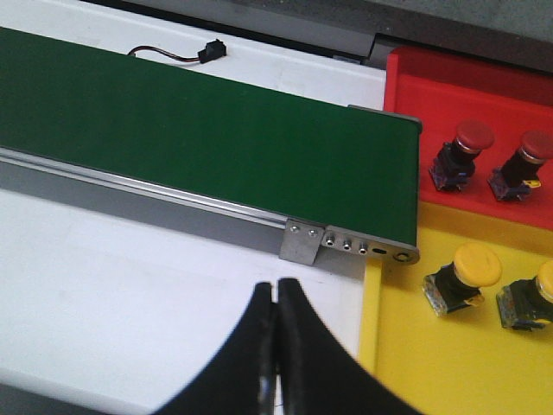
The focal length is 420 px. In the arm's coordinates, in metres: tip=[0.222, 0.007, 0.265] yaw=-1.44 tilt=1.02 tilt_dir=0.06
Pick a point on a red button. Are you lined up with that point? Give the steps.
Red button: at (475, 134)
Where the gripper would land if it went straight down: below the image
Gap right in the image ≈ 0.212 m
Gap up in the image ≈ 0.257 m
Image right, in the arm's axes = (cos(yaw), sin(yaw)) = (cos(-1.44), sin(-1.44)) = (0.130, -0.991)
Image up, in the arm's axes = (-sin(yaw), cos(yaw)) = (0.991, 0.130)
Move = gap right × image right + gap up × image up = 0.212 × (0.130, -0.991) + 0.257 × (0.991, 0.130) = (0.282, -0.177) m
Goal = tip + move = (0.222, 0.007) + (0.282, -0.177) = (0.504, -0.170) m
Length of the move = √(0.282² + (-0.177)²) = 0.333 m
Lined up (within 0.02 m)? 0.333 ≥ 0.02, so no
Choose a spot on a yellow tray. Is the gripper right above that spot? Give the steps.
Yellow tray: at (454, 363)
Where the gripper would land if it went straight down: below the image
Gap right in the image ≈ 0.172 m
Gap up in the image ≈ 0.063 m
Image right, in the arm's axes = (cos(yaw), sin(yaw)) = (cos(-1.44), sin(-1.44)) = (0.130, -0.991)
Image up, in the arm's axes = (-sin(yaw), cos(yaw)) = (0.991, 0.130)
Move = gap right × image right + gap up × image up = 0.172 × (0.130, -0.991) + 0.063 × (0.991, 0.130) = (0.085, -0.162) m
Goal = tip + move = (0.222, 0.007) + (0.085, -0.162) = (0.307, -0.155) m
Length of the move = √(0.085² + (-0.162)²) = 0.183 m
Lined up (within 0.02 m)? 0.183 ≥ 0.02, so no
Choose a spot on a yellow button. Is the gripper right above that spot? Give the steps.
Yellow button: at (477, 263)
Where the gripper would land if it went straight down: below the image
Gap right in the image ≈ 0.174 m
Gap up in the image ≈ 0.117 m
Image right, in the arm's axes = (cos(yaw), sin(yaw)) = (cos(-1.44), sin(-1.44)) = (0.130, -0.991)
Image up, in the arm's axes = (-sin(yaw), cos(yaw)) = (0.991, 0.130)
Move = gap right × image right + gap up × image up = 0.174 × (0.130, -0.991) + 0.117 × (0.991, 0.130) = (0.139, -0.157) m
Goal = tip + move = (0.222, 0.007) + (0.139, -0.157) = (0.361, -0.150) m
Length of the move = √(0.139² + (-0.157)²) = 0.210 m
Lined up (within 0.02 m)? 0.210 ≥ 0.02, so no
